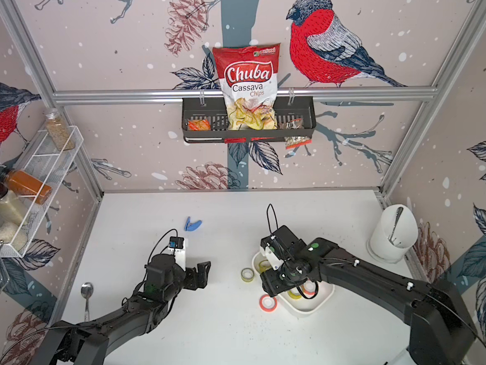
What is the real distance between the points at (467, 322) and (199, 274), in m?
0.565
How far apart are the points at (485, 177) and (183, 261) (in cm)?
82.1
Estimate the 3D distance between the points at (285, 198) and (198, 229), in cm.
37.6
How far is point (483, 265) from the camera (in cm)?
80.5
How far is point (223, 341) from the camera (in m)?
0.851
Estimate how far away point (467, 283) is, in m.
0.859
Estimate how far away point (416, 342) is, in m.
0.459
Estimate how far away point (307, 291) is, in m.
0.939
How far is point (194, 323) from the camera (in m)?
0.883
